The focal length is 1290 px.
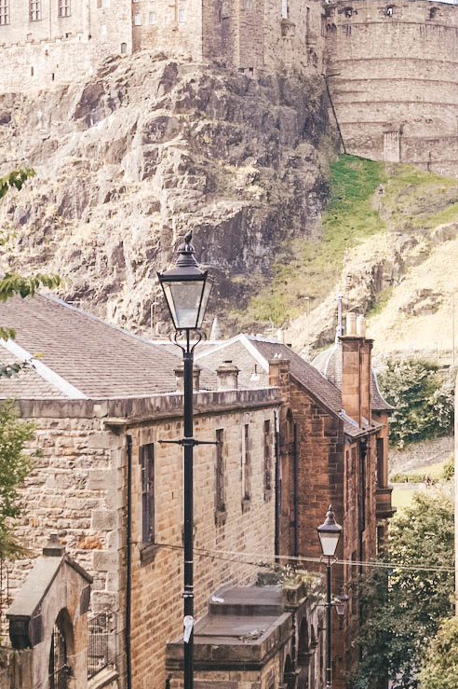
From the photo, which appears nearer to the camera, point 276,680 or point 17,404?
point 17,404

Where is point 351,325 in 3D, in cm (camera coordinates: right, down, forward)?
(366, -55, 3823)

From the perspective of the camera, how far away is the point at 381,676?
33705mm

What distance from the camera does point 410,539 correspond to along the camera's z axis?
4002 cm

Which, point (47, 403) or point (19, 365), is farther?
point (47, 403)

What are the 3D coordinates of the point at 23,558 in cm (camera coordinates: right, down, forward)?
(-263, 274, 1667)

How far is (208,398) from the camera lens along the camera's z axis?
906 inches

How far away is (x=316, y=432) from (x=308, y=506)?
2009 millimetres

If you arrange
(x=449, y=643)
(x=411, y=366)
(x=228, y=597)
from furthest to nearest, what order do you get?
(x=411, y=366) → (x=228, y=597) → (x=449, y=643)

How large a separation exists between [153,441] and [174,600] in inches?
125

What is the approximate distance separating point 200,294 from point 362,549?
95.9 ft

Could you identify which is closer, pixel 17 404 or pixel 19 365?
pixel 19 365

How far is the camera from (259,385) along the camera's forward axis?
105 ft

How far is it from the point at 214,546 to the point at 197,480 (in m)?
2.03

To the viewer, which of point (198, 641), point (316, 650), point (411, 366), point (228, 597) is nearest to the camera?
point (198, 641)

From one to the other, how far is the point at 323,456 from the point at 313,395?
1685 mm

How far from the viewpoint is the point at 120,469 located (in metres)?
17.6

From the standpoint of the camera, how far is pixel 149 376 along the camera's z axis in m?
22.3

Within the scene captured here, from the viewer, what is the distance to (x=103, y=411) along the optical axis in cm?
1733

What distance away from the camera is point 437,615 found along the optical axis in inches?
1223

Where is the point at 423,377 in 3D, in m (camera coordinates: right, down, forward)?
(11.63, 1.96, 76.52)

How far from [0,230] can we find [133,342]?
521 inches

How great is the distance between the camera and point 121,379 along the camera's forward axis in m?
20.3
